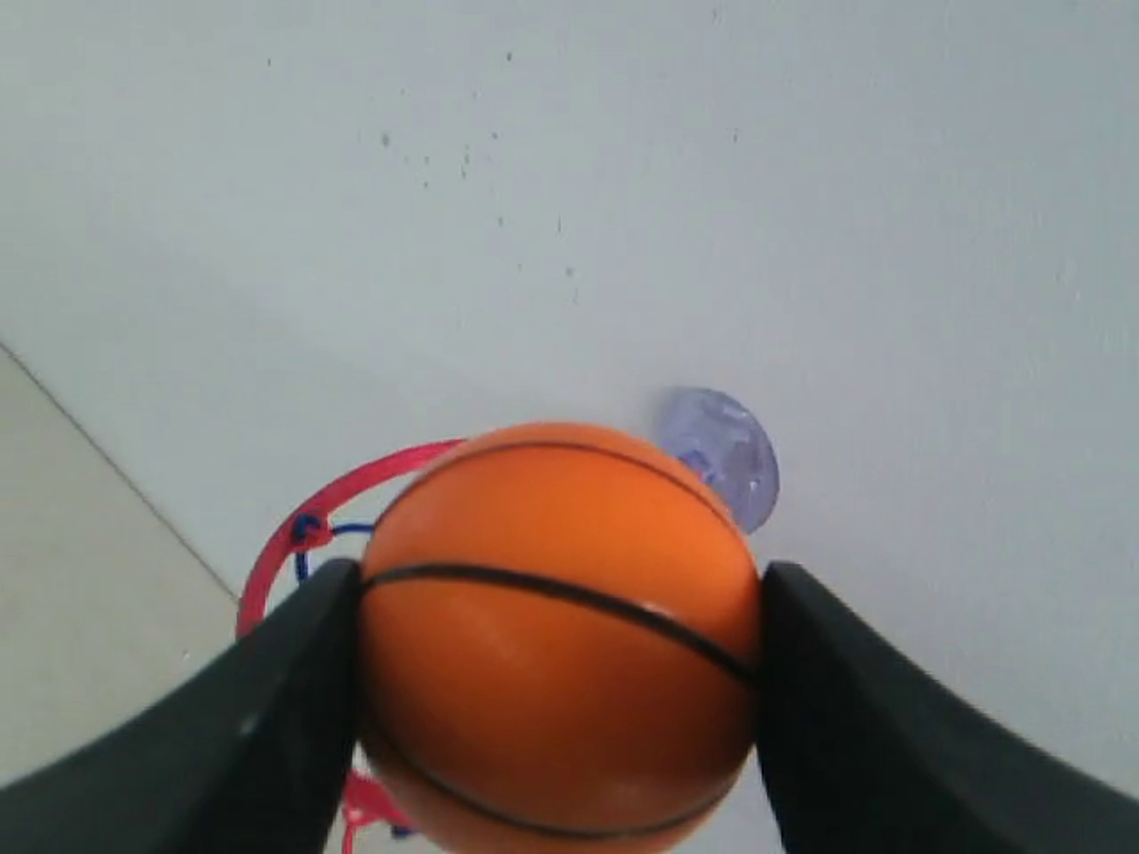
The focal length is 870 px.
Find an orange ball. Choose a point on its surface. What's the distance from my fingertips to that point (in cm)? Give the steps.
Where the fingertips would meet: at (562, 624), depth ≈ 12.0 cm
Orange ball: at (559, 609), depth ≈ 9.5 cm
Ahead = object depth - fingertip depth = 9.5 - 12.0 = -2.5 cm
Right of the fingertips ≈ 0.0 cm
Down from the fingertips ≈ -0.8 cm
Distance = sqrt(ahead^2 + right^2 + down^2) = sqrt((-2.5)^2 + 0.0^2 + (-0.8)^2) = 2.6 cm
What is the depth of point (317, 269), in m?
0.37
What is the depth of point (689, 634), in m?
0.10
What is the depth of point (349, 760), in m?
0.11
